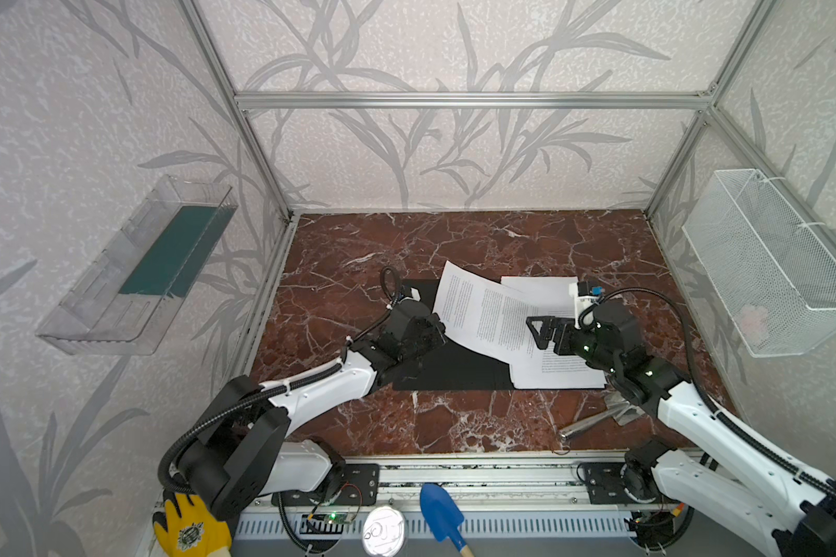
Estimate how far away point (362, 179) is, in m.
1.185
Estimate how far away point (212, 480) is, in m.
0.416
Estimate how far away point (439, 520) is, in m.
0.714
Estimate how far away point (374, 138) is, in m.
1.070
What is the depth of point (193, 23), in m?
0.799
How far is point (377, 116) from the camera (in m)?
1.025
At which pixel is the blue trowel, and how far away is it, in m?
(443, 515), 0.719 m
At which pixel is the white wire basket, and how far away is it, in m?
(805, 304), 0.601 m
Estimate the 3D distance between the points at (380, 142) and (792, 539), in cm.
106.6
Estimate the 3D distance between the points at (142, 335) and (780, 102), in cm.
123.4
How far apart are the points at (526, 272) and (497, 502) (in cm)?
56.3
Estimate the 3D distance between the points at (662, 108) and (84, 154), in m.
1.224
